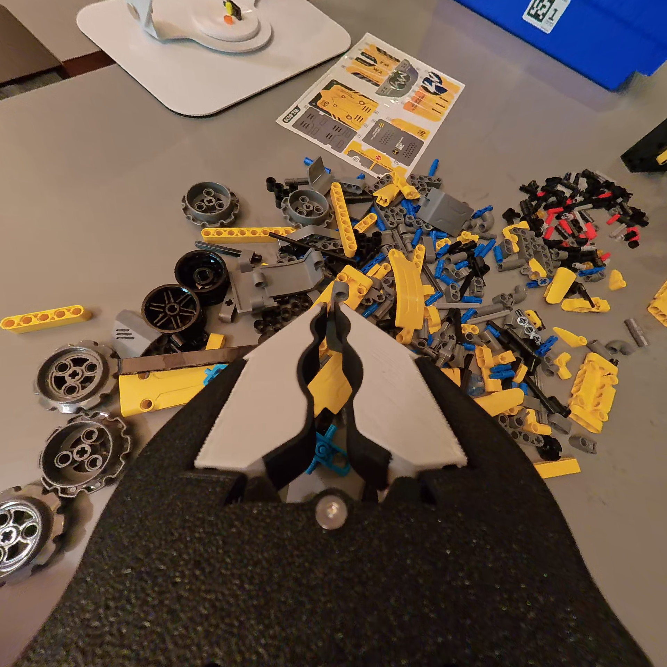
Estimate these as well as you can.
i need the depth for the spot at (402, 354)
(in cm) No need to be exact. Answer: 10 cm.
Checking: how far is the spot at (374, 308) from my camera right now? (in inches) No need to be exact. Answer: 8 in.
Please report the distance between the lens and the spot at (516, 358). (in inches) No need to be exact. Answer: 8 in.
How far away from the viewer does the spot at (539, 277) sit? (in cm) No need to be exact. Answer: 23 cm.
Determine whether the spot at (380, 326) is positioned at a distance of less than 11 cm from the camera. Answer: No.
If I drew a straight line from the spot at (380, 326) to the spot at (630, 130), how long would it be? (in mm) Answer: 437 mm.
